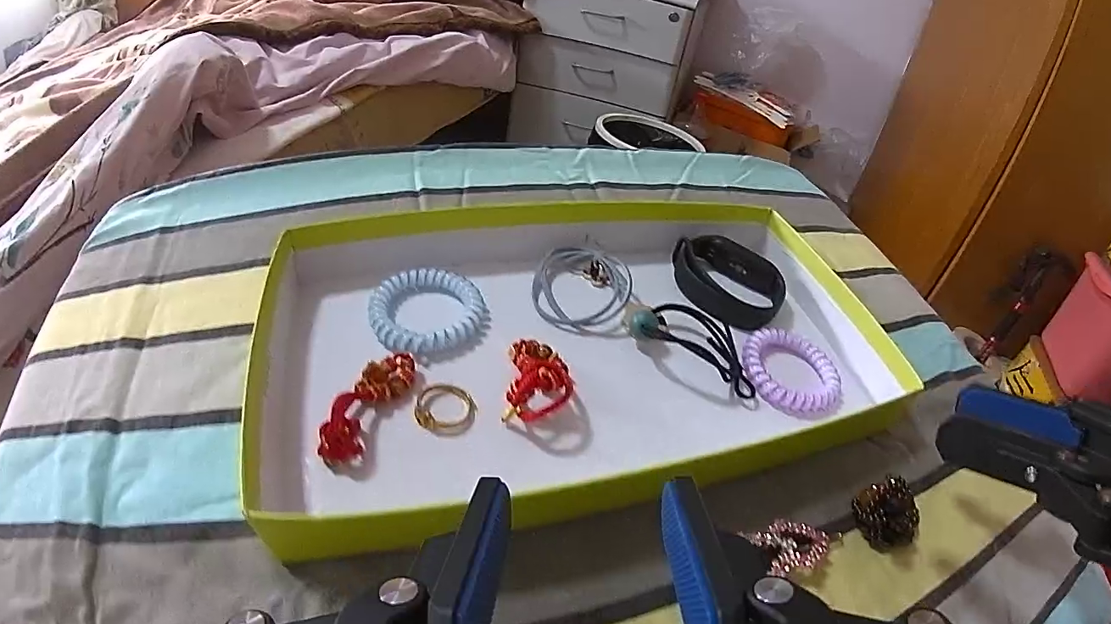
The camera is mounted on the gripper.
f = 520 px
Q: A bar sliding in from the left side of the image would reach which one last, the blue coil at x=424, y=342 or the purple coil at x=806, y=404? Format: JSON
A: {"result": "the purple coil"}
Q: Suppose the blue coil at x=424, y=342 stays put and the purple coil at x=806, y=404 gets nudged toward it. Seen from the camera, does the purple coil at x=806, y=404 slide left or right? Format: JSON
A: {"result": "left"}
